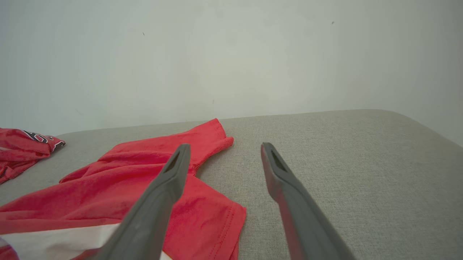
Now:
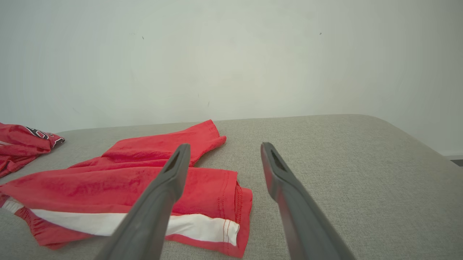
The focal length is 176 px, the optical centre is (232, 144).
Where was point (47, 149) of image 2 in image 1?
[46, 153]
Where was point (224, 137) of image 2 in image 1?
[231, 138]
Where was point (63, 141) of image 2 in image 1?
[63, 144]
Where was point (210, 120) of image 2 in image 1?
[216, 119]
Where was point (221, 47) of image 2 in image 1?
[226, 41]
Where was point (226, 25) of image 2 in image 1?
[231, 17]
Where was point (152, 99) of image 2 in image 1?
[155, 98]
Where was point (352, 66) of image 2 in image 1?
[367, 57]
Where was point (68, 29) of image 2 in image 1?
[67, 27]
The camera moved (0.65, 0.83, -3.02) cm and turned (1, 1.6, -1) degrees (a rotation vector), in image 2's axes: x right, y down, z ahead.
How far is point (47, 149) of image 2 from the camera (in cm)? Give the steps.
In image 1: (46, 153)
Lens distortion: too large to triangulate
Estimated depth ≈ 40.1 cm
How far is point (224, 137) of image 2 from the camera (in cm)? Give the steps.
In image 1: (231, 138)
Lens distortion: small
With the camera's turn undone = (231, 138) rotated by (-1, -1.6, 1) degrees = (226, 141)
Disparity in y = 141 − 137 = 4 px, too small to triangulate
Estimated depth ≈ 35.2 cm
